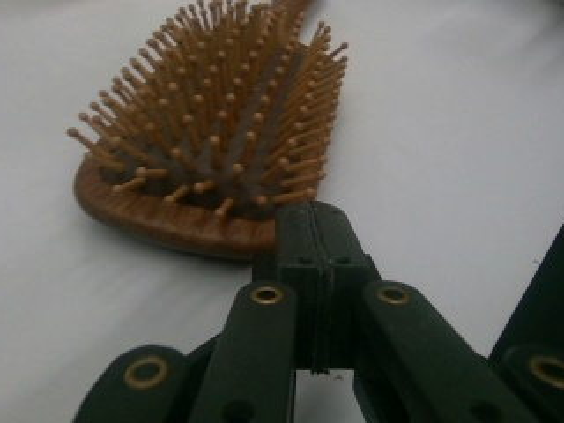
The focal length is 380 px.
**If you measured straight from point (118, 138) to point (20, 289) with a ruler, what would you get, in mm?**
about 57 mm

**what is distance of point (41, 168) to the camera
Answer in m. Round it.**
about 0.15 m

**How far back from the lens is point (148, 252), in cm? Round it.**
about 13 cm

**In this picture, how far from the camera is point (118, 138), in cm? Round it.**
about 12 cm

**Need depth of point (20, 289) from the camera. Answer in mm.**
about 117 mm

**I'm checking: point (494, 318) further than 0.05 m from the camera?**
yep

